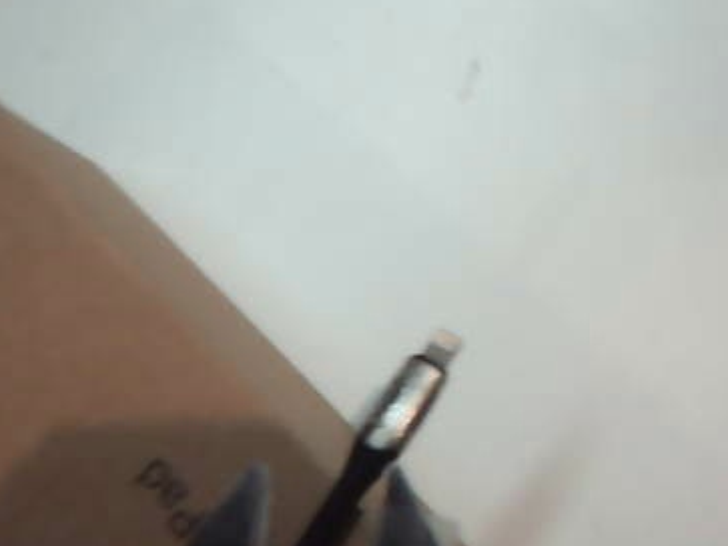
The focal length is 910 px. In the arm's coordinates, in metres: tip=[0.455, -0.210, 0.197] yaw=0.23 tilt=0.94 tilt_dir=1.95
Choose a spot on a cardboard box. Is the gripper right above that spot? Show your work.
Cardboard box: pixel (61, 392)
Going straight down, the gripper lands at: (486, 531)
Error right in the picture ≈ -0.081 m
Error up in the picture ≈ 0.024 m
Picture right, in the arm's axes = (cos(yaw), sin(yaw)) = (cos(0.23), sin(0.23)) = (0.974, 0.228)
Picture up, in the arm's axes = (-sin(yaw), cos(yaw)) = (-0.228, 0.974)
Move = error right × picture right + error up × picture up = -0.081 × (0.974, 0.228) + 0.024 × (-0.228, 0.974) = (-0.084, 0.005) m
Goal = tip + move = (0.455, -0.210) + (-0.084, 0.005) = (0.371, -0.205) m
Distance to move = √((-0.084)² + 0.005²) = 0.084 m
Lined up (within 0.02 m)? 0.084 ≥ 0.02, so no
